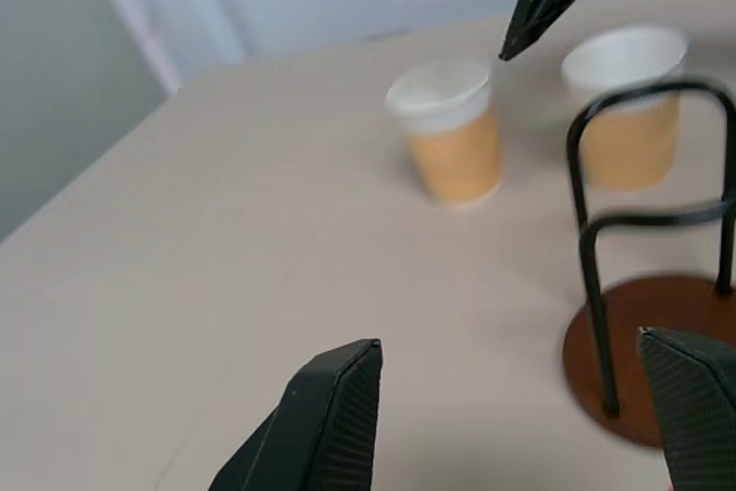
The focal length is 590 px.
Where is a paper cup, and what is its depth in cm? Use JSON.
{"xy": [438, 100], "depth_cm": 37.6}
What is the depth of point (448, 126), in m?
0.380
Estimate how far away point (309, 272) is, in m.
0.402
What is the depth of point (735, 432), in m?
0.071
